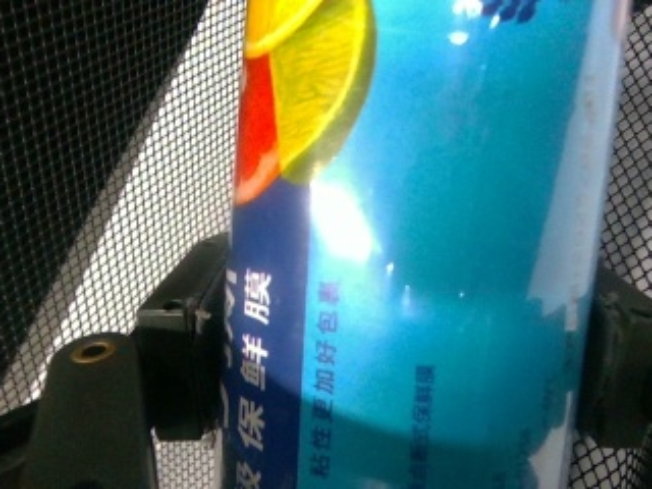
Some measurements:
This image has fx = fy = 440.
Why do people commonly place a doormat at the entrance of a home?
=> A doormat helps remove dirt and moisture from shoes before people step inside.
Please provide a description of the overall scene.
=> A glossy blue package printed with citrus slices and Chinese text fills the centre of the view. Dark gripper parts are visible on either side of it. Behind it are mesh surfaces, with a pale area and a darker area on the left.
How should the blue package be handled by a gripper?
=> It should be held firmly but gently by its sides, so that the glossy surface does not slip and the packaging is not crushed.
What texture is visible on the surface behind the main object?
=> A fine mesh or net pattern
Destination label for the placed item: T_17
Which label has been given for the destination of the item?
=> T_17
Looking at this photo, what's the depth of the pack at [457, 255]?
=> Around 0.055 metres
